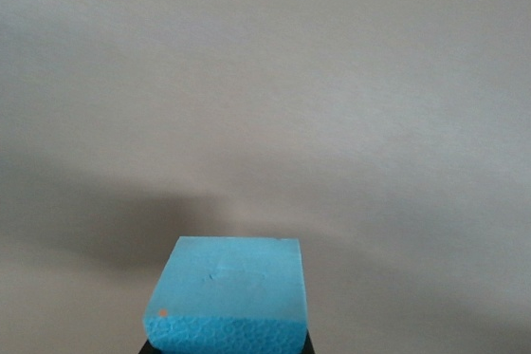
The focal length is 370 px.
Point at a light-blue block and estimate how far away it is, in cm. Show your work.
Position in the image: (225, 318)
Endpoints: (148, 336), (304, 336)
Apparent size = 304 - 148 = 156 px
Real size ≈ 5.5 cm
Distance from the camera = focal length × real size / apparent size = 370 × 5.5 / 156 = 13.0 cm
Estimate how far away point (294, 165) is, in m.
0.248
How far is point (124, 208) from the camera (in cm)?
24.3
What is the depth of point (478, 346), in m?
0.324
